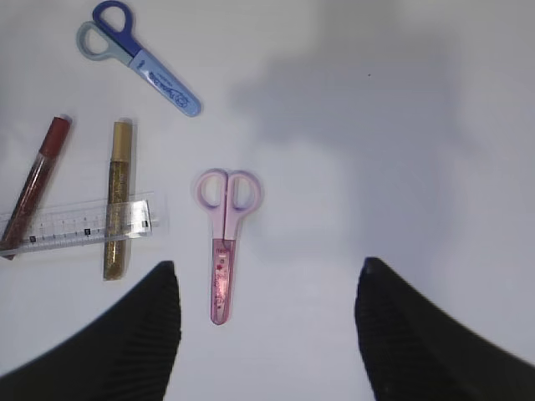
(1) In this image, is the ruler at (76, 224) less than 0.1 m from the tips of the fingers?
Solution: No.
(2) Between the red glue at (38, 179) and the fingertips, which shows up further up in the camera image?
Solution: The red glue at (38, 179).
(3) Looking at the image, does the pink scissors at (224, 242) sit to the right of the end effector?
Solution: No.
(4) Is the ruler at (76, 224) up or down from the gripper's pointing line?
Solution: Down.
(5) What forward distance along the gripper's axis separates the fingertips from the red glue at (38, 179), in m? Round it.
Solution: 0.22 m.
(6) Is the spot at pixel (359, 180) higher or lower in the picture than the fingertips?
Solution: Higher.
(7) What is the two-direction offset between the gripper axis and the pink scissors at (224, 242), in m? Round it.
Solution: Left by 0.03 m, down by 0.10 m.
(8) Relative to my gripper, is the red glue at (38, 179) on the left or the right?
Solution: Left.
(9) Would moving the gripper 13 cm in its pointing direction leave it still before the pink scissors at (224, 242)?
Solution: Yes.
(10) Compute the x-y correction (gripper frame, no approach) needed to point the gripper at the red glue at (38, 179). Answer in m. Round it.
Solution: Left by 0.19 m, down by 0.07 m.
